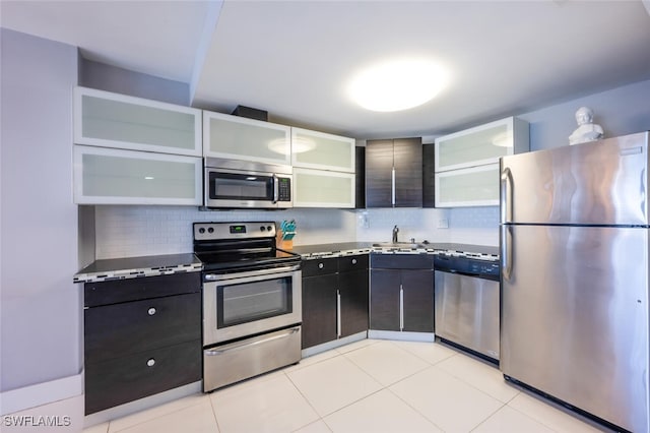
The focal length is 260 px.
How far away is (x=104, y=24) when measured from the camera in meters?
1.55

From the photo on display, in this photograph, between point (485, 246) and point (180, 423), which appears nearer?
point (180, 423)

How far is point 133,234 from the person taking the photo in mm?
2107

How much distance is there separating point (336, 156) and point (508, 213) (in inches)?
64.6

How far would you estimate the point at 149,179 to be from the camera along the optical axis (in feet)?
6.19

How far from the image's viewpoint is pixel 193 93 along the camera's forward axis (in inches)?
81.7

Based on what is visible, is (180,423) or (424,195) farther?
(424,195)

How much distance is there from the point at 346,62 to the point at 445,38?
22.5 inches

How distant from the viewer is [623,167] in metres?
1.46

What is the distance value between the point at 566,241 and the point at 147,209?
3.05m

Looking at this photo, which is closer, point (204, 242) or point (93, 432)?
point (93, 432)

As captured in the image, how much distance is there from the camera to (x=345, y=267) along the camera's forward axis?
2.56 metres

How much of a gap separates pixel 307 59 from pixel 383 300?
7.30ft

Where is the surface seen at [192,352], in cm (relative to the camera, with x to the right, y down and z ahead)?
(-94, 96, 184)

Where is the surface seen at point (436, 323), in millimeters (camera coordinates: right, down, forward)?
(1107, 1066, 2598)

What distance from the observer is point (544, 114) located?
2400mm

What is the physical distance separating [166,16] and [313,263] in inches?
77.7

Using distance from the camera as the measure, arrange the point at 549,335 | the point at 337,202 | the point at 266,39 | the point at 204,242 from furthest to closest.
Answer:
1. the point at 337,202
2. the point at 204,242
3. the point at 549,335
4. the point at 266,39

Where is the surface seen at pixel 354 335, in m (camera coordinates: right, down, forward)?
(0.30, 1.21, 2.64)

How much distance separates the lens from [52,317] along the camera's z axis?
167 cm

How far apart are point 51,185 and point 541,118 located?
3913 millimetres

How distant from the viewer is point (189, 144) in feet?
6.63

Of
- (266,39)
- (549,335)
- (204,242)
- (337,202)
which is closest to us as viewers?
(266,39)
